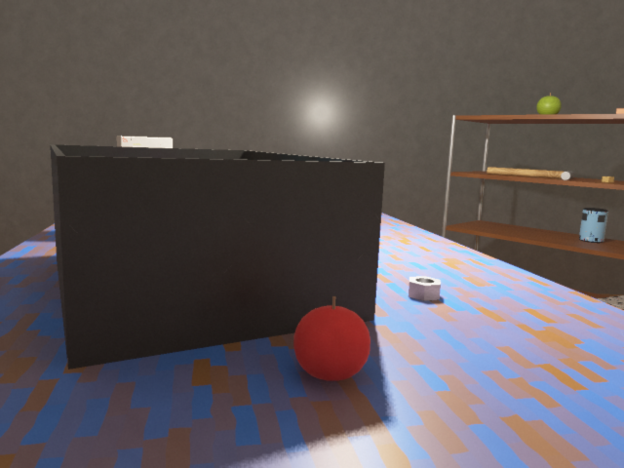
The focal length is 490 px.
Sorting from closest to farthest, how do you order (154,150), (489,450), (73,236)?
(489,450) → (73,236) → (154,150)

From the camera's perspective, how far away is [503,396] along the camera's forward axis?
0.383m

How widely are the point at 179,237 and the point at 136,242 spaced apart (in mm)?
36

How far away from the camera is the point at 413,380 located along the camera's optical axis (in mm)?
403

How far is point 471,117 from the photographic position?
1756 mm

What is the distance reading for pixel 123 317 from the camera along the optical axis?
1.351 feet

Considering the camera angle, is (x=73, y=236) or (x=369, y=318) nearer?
(x=73, y=236)

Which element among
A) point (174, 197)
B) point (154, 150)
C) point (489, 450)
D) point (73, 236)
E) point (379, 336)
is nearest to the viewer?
point (489, 450)

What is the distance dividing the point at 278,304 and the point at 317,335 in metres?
0.111

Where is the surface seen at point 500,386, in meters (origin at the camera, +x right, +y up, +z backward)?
(0.152, -0.123, -0.399)

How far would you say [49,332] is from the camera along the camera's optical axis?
0.470 meters

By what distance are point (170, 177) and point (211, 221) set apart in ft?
0.169

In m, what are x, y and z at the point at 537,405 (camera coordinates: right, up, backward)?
(0.170, -0.129, -0.372)

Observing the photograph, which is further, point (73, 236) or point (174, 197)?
point (174, 197)

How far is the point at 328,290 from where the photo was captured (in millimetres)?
503

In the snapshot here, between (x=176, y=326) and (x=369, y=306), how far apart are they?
205 millimetres

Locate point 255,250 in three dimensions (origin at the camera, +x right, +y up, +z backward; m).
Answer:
(-0.052, -0.015, -0.458)

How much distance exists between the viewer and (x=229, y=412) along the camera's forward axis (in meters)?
0.345

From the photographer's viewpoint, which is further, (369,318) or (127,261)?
(369,318)

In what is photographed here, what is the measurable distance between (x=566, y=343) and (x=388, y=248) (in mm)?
450

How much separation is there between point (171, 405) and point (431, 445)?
0.180 metres

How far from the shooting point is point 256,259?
460 millimetres

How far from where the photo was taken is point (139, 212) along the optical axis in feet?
1.322
